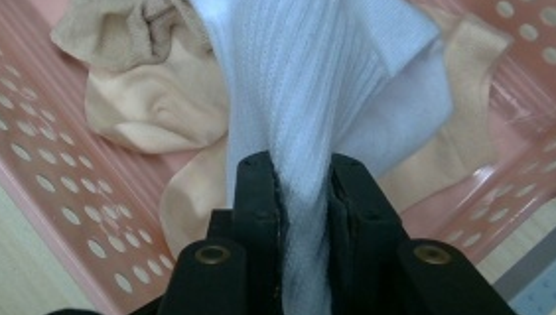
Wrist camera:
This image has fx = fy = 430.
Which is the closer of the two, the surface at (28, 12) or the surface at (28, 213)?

The surface at (28, 213)

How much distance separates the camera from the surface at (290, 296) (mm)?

83 mm

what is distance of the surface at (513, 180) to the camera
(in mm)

194 mm

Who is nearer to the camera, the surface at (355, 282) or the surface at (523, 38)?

The surface at (355, 282)

